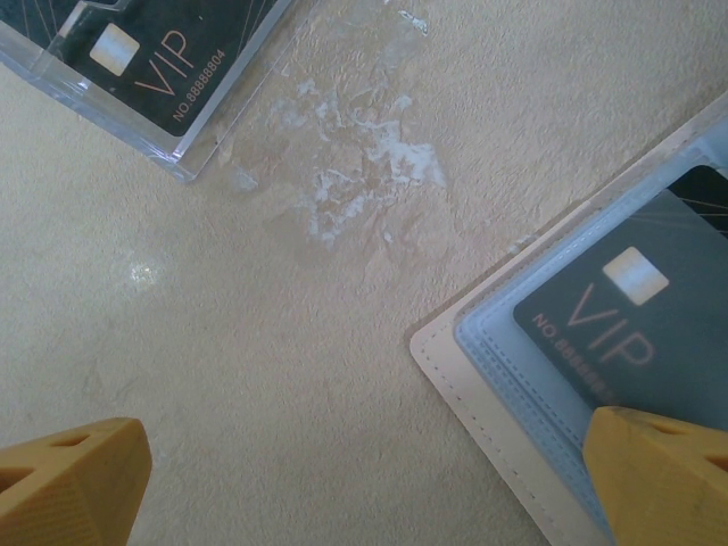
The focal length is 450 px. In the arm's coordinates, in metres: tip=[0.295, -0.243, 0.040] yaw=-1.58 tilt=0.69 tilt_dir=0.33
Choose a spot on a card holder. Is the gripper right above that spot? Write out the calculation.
Card holder: at (478, 398)
Spot straight below the gripper: (387, 416)
Gap right in the picture ~ 0.024 m
Gap up in the picture ~ 0.006 m
Picture right, in the arm's axes = (cos(yaw), sin(yaw)) = (cos(-1.58), sin(-1.58)) = (-0.009, -1.000)
Picture up, in the arm's axes = (-sin(yaw), cos(yaw)) = (1.000, -0.009)
Move = gap right * picture right + gap up * picture up = 0.024 * (-0.009, -1.000) + 0.006 * (1.000, -0.009) = (0.006, -0.024) m
Target = tip + move = (0.295, -0.243) + (0.006, -0.024) = (0.301, -0.267) m
Length of the move = sqrt(0.006**2 + (-0.024)**2) = 0.025 m
Lined up (within 0.02 m)? 0.025 >= 0.02, so no
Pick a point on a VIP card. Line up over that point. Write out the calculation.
VIP card: at (159, 58)
Spot straight below the gripper: (387, 416)
Gap right in the picture ~ -0.059 m
Gap up in the picture ~ 0.097 m
Picture right, in the arm's axes = (cos(yaw), sin(yaw)) = (cos(-1.58), sin(-1.58)) = (-0.009, -1.000)
Picture up, in the arm's axes = (-sin(yaw), cos(yaw)) = (1.000, -0.009)
Move = gap right * picture right + gap up * picture up = -0.059 * (-0.009, -1.000) + 0.097 * (1.000, -0.009) = (0.098, 0.058) m
Target = tip + move = (0.295, -0.243) + (0.098, 0.058) = (0.393, -0.185) m
Length of the move = sqrt(0.098**2 + 0.058**2) = 0.114 m
Lined up already (within 0.02 m)? 0.114 >= 0.02, so no
